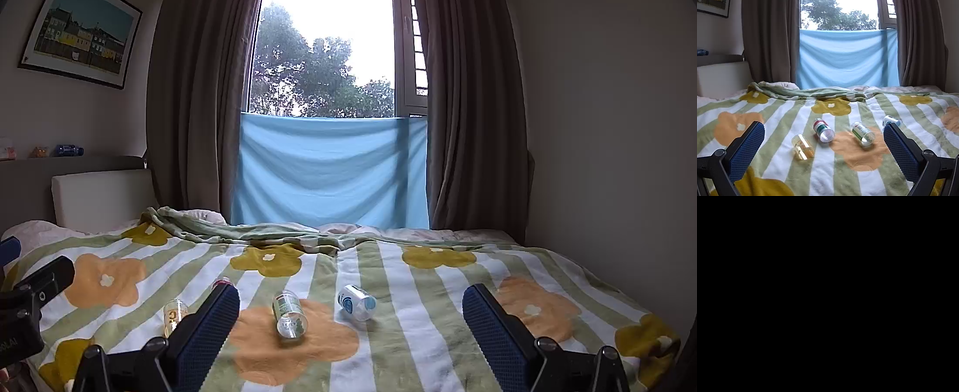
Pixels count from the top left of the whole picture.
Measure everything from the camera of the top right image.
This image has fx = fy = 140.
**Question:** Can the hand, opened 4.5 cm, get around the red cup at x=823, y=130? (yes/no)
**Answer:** no

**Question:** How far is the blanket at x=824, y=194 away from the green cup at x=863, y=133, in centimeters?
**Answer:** 27.4 cm

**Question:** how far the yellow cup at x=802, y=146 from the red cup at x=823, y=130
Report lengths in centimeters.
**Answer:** 12.0 cm

